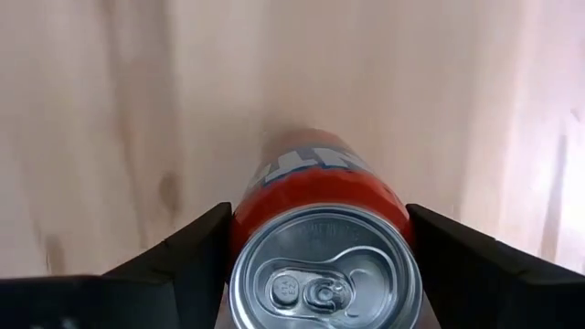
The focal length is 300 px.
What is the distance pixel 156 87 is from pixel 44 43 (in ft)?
0.281

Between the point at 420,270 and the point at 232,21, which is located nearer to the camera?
the point at 420,270

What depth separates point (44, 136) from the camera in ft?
0.762

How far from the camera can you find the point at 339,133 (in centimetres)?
19.6

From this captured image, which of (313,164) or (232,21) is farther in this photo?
(232,21)

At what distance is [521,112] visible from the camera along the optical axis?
0.797 ft

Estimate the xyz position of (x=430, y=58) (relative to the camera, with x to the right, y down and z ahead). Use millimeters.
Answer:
(84, -68, 188)

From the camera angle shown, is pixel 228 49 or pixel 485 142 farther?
pixel 485 142

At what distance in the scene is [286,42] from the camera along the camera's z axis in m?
0.189

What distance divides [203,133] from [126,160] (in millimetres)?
85

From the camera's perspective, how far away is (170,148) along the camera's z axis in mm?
238

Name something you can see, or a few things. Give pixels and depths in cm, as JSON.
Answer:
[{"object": "red can", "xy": [314, 219], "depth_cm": 8.1}]

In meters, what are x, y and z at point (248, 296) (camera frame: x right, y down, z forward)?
(-0.014, 0.037, 0.084)

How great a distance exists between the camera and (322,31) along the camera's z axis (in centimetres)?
18.6

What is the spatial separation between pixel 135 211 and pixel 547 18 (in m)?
0.364

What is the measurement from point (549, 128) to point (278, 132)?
9.03 inches

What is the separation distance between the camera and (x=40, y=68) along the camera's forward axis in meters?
0.221

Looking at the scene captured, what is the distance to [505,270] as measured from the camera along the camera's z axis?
62 mm
